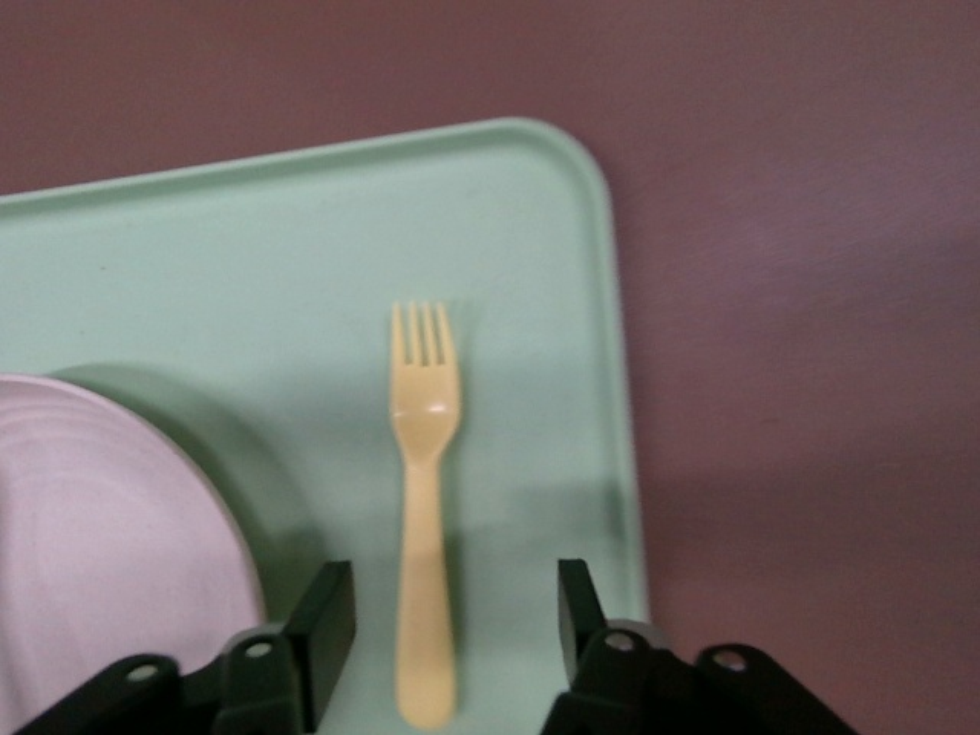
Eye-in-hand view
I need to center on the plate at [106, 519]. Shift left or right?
left

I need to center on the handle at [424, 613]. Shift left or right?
left

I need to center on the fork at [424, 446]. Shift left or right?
left

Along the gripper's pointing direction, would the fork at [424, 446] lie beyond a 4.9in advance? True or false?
False.

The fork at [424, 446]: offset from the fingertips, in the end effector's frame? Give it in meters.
left by 0.013, up by 0.027, forward by 0.051

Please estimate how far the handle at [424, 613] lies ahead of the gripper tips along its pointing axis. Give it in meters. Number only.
0.046

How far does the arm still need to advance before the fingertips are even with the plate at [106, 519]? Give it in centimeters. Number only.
7.3

